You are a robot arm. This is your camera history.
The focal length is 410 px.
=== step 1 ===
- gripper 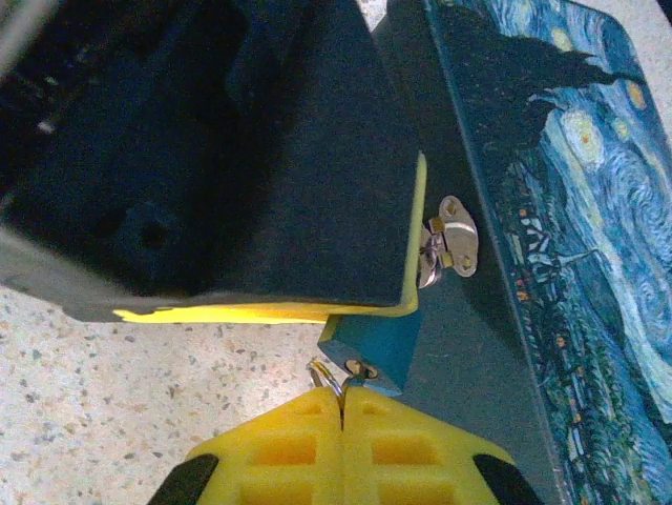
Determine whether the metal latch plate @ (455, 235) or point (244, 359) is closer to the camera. The metal latch plate @ (455, 235).
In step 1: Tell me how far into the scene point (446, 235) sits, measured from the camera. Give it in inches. 4.5 inches.
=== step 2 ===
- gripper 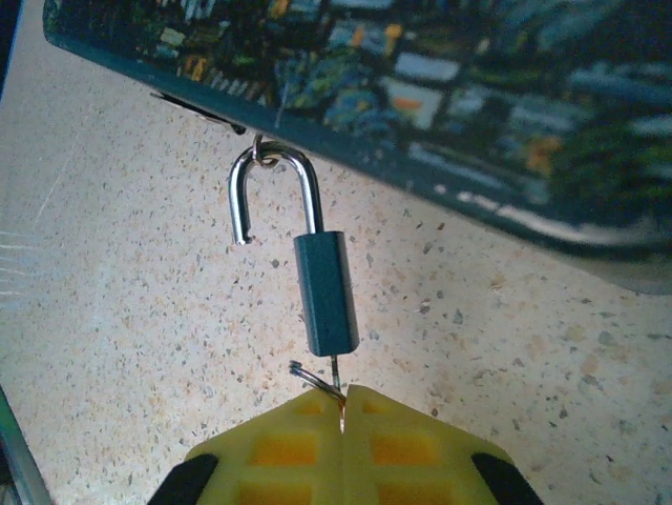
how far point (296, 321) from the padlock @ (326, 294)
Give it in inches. 2.6 inches.
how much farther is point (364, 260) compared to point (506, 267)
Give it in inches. 1.1 inches.
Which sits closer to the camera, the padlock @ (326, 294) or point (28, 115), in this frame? The padlock @ (326, 294).
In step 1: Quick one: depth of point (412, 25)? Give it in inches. 4.9 inches.
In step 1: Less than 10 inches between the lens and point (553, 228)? Yes.
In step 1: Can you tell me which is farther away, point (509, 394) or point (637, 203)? Point (637, 203).
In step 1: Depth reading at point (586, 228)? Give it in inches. 5.3 inches.
